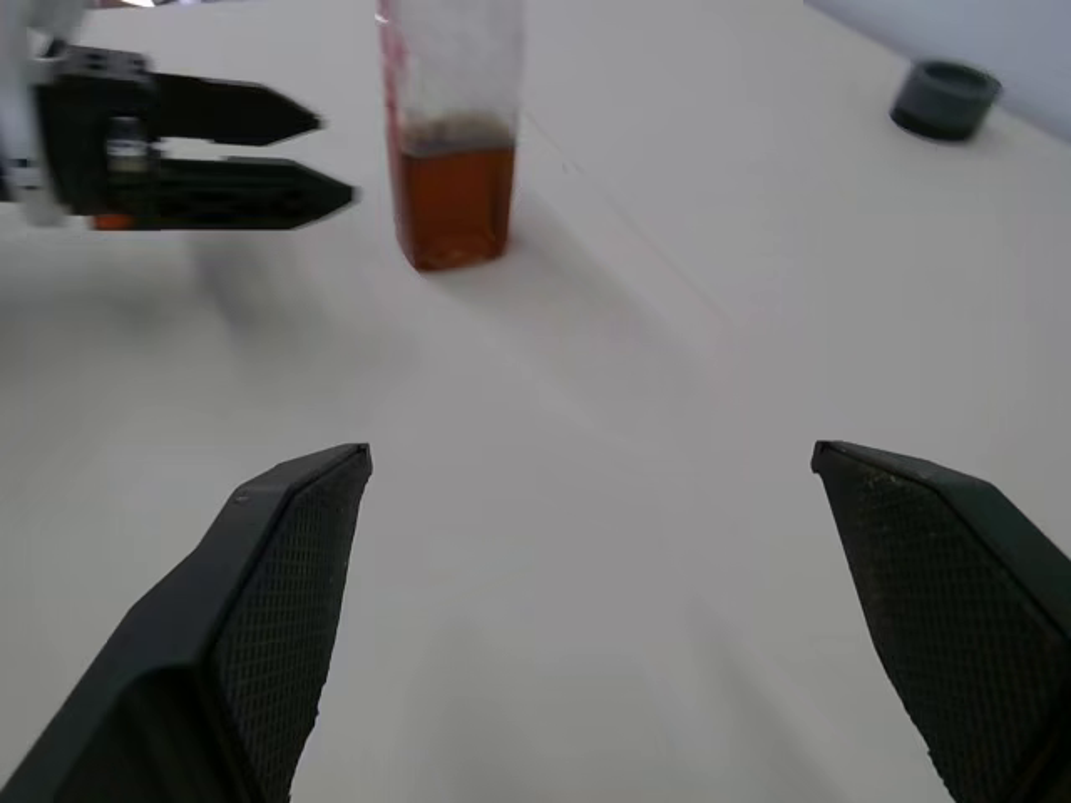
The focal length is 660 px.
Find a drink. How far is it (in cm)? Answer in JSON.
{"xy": [452, 196], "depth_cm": 32.7}
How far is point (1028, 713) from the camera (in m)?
0.06
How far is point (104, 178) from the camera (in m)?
0.24
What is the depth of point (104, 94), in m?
0.24
